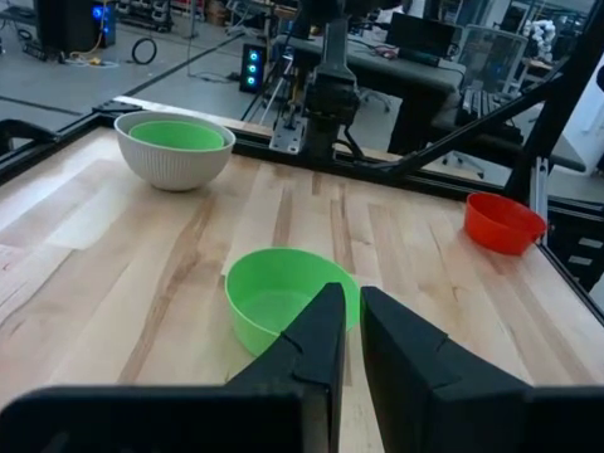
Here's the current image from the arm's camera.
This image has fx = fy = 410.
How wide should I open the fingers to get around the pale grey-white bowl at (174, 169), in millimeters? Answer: 127 millimeters.
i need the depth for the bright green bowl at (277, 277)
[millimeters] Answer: 401 millimeters.
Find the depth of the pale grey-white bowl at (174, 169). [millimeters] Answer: 487 millimeters.
